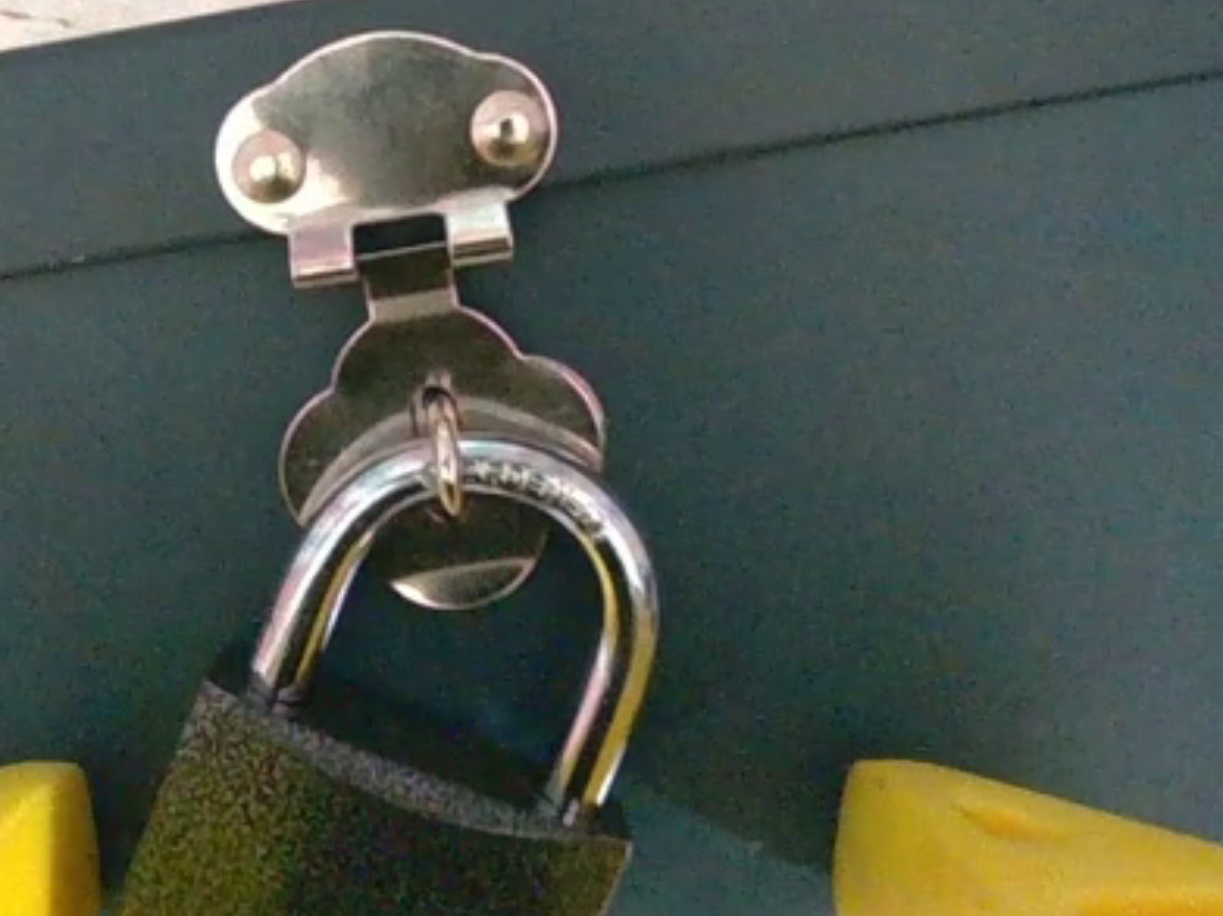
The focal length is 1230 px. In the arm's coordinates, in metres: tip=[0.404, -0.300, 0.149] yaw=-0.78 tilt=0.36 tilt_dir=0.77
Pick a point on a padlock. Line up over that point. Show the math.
Padlock: pixel (367, 898)
Spot straight below the gripper: (468, 828)
Error right in the picture ≈ -0.007 m
Error up in the picture ≈ 0.003 m
Picture right, in the arm's axes = (cos(yaw), sin(yaw)) = (cos(-0.78), sin(-0.78)) = (0.711, -0.703)
Picture up, in the arm's axes = (-sin(yaw), cos(yaw)) = (0.703, 0.711)
Move = error right · picture right + error up · picture up = -0.007 · (0.711, -0.703) + 0.003 · (0.703, 0.711) = (-0.003, 0.007) m
New position = tip + move = (0.404, -0.300) + (-0.003, 0.007) = (0.401, -0.293) m
Length of the move = √((-0.003)² + 0.007²) = 0.008 m
Already lined up (within 0.02 m)? 0.008 < 0.02, so yes
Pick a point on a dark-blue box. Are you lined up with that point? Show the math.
Dark-blue box: pixel (1040, 395)
Spot straight below the gripper: (468, 828)
Error right in the picture ≈ 0.043 m
Error up in the picture ≈ 0.033 m
Picture right, in the arm's axes = (cos(yaw), sin(yaw)) = (cos(-0.78), sin(-0.78)) = (0.711, -0.703)
Picture up, in the arm's axes = (-sin(yaw), cos(yaw)) = (0.703, 0.711)
Move = error right · picture right + error up · picture up = 0.043 · (0.711, -0.703) + 0.033 · (0.703, 0.711) = (0.054, -0.007) m
New position = tip + move = (0.404, -0.300) + (0.054, -0.007) = (0.458, -0.307) m
Length of the move = √(0.054² + (-0.007)²) = 0.054 m
Lined up (within 0.02 m)? 0.054 ≥ 0.02, so no
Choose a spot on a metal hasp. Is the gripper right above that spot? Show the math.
Metal hasp: pixel (398, 173)
Spot straight below the gripper: (468, 828)
Error right in the picture ≈ -0.005 m
Error up in the picture ≈ 0.050 m
Picture right, in the arm's axes = (cos(yaw), sin(yaw)) = (cos(-0.78), sin(-0.78)) = (0.711, -0.703)
Picture up, in the arm's axes = (-sin(yaw), cos(yaw)) = (0.703, 0.711)
Move = error right · picture right + error up · picture up = -0.005 · (0.711, -0.703) + 0.050 · (0.703, 0.711) = (0.032, 0.039) m
New position = tip + move = (0.404, -0.300) + (0.032, 0.039) = (0.436, -0.261) m
Length of the move = √(0.032² + 0.039²) = 0.050 m
Lined up (within 0.02 m)? 0.050 ≥ 0.02, so no
